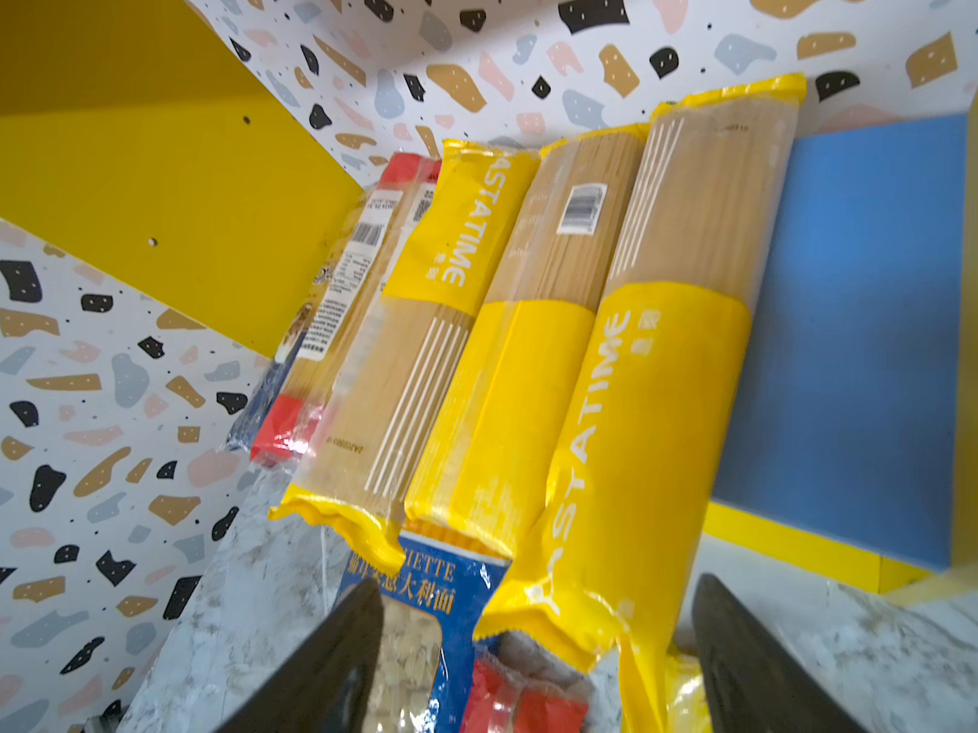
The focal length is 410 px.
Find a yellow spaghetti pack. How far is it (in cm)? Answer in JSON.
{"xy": [597, 578], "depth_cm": 13.7}
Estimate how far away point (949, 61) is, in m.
0.257
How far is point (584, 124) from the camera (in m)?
0.394
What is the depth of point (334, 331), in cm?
31.2
